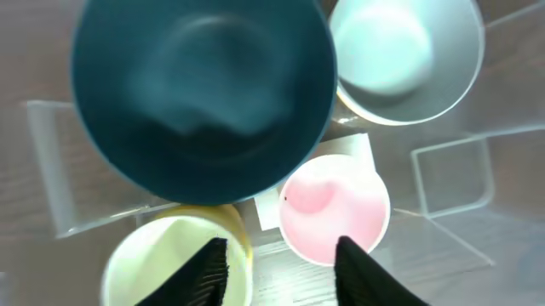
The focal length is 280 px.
- Determine the displacement, expressed in the gripper frame, that brings the fingertips to the pale yellow round bowl near <163, 256>. Roughly is fine. Tell me briefly.
- 80mm to the left, 82mm down and 74mm forward to reach the pale yellow round bowl near <163, 256>.
- Tell me whether the jaws would still fall short of the big dark teal round bowl near <205, 94> once pushed 230mm along their axis. Answer yes or no.
- no
- Give the up/down error between the gripper's forward axis and the big dark teal round bowl near <205, 94>, measured in the wrist camera view. Roughly is fine. Tell me briefly.
- Offset is 14mm up.
- How much do the fingers need to go left or right to get in line with the big dark teal round bowl near <205, 94>? Roughly is fine. Tell me briefly.
- 58mm to the left.
